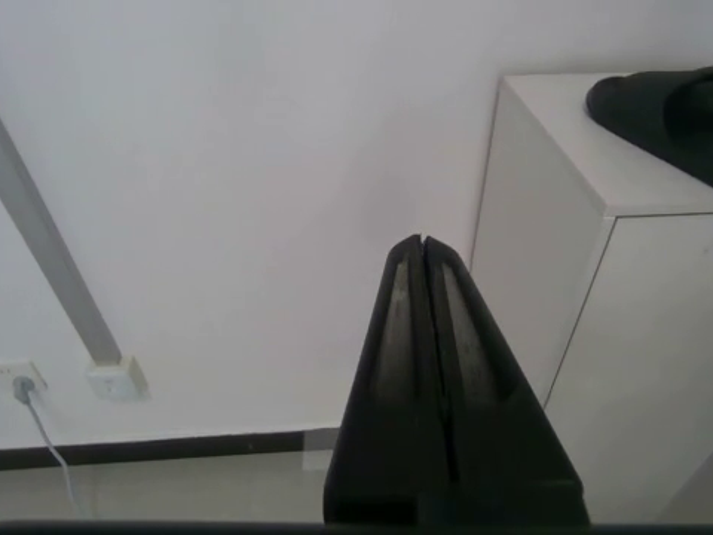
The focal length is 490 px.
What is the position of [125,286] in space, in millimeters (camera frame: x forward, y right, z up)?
(628, -290, -23)

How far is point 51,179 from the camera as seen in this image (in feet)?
1.762

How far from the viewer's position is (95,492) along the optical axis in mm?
825

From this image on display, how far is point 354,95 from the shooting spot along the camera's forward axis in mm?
502

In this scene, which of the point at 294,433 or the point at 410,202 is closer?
the point at 410,202

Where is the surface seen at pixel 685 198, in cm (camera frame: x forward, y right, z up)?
(29.9, 21.1, 4.4)

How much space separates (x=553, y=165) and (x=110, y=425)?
77.0cm

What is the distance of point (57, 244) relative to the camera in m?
0.576

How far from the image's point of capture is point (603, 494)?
1.929 feet

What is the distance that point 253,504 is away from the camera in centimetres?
81.1

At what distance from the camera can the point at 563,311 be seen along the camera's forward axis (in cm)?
36.0

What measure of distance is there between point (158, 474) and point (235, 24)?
730 mm

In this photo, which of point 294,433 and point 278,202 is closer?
point 278,202

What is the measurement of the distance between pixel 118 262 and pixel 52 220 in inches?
3.20

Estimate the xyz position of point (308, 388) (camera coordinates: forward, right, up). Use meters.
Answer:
(0.774, -0.075, -0.191)

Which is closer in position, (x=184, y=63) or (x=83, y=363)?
(x=184, y=63)

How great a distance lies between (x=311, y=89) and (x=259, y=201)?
14.1 centimetres

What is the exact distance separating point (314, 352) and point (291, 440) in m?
0.218

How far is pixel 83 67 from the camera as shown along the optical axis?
0.473m

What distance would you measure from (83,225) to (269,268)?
21.4 cm

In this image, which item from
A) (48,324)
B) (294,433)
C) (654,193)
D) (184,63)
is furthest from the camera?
(294,433)

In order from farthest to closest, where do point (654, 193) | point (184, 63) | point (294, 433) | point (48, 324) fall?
point (294, 433), point (48, 324), point (184, 63), point (654, 193)

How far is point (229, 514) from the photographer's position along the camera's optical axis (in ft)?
2.602
